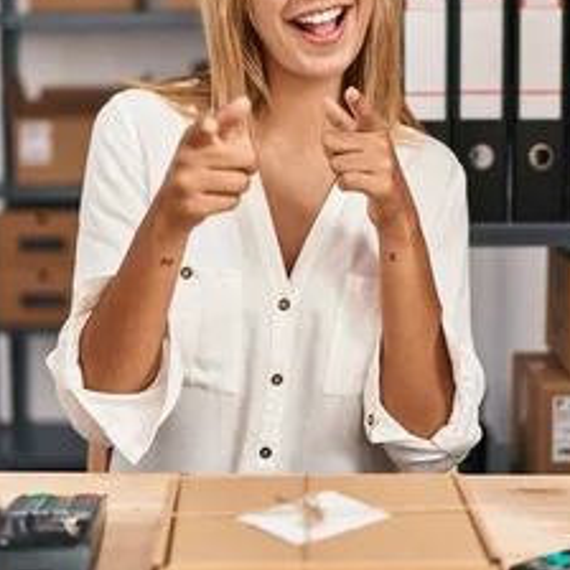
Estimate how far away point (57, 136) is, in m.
2.918
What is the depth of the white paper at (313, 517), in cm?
94.7
